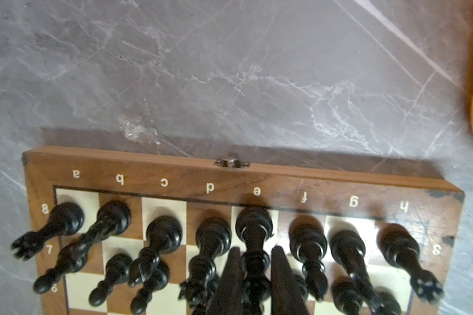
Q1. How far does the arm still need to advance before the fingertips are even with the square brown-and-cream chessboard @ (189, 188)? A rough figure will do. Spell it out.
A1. four centimetres

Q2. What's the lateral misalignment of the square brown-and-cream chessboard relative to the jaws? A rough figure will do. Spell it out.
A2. four centimetres left

